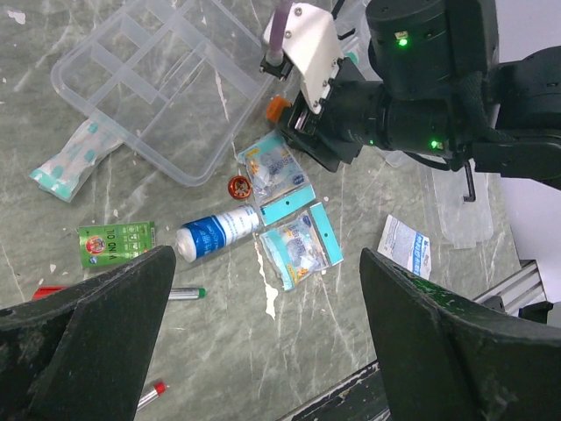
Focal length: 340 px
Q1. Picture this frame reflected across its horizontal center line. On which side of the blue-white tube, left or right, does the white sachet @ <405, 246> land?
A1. right

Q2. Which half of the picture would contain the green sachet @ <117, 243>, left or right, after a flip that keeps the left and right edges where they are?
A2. left

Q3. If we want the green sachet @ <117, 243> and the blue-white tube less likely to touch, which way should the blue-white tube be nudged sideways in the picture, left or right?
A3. right

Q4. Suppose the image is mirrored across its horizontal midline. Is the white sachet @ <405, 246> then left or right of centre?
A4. right

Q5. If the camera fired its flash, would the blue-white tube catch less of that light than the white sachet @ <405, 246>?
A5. no

